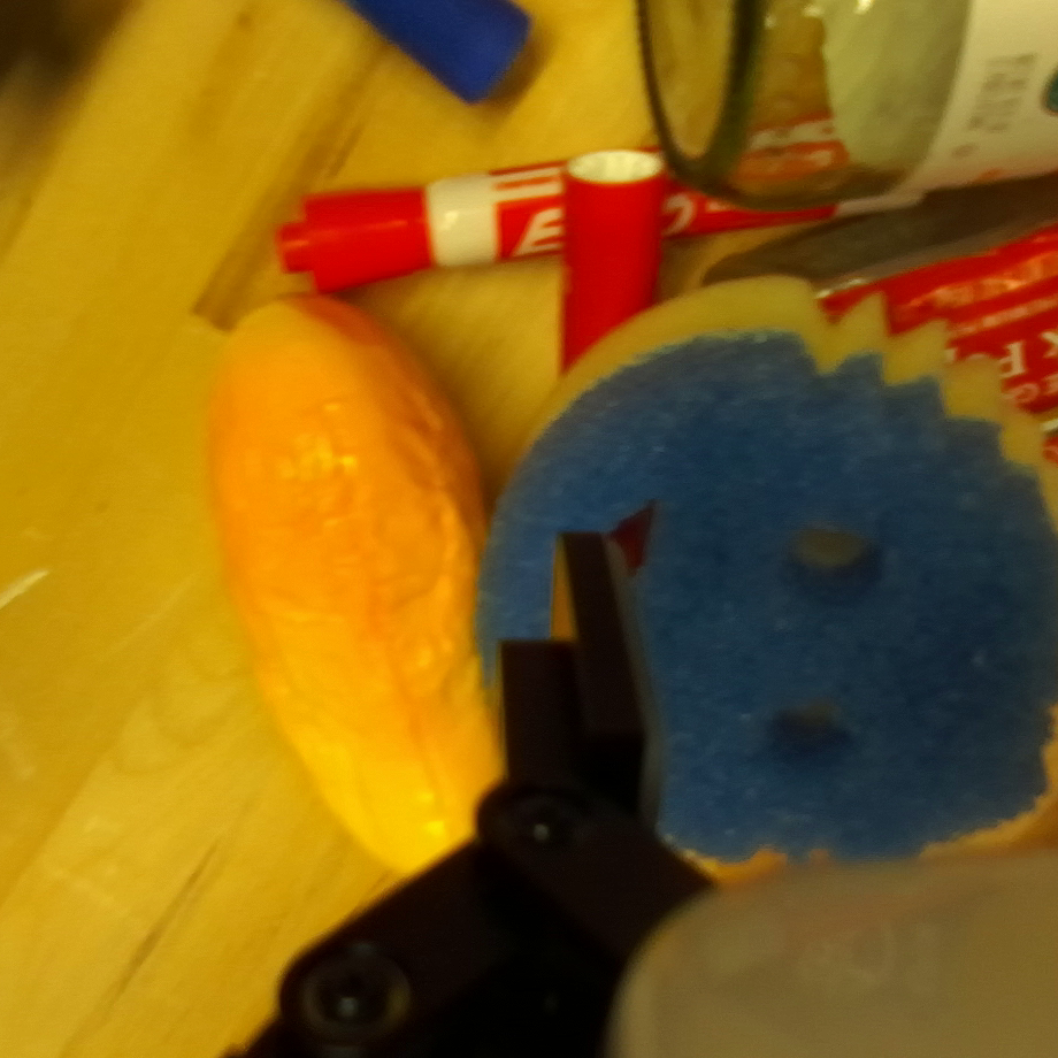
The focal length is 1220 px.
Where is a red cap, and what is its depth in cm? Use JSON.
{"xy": [358, 239], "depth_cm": 22.2}
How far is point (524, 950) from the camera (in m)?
0.10
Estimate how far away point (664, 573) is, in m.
0.18
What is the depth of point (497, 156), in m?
0.23
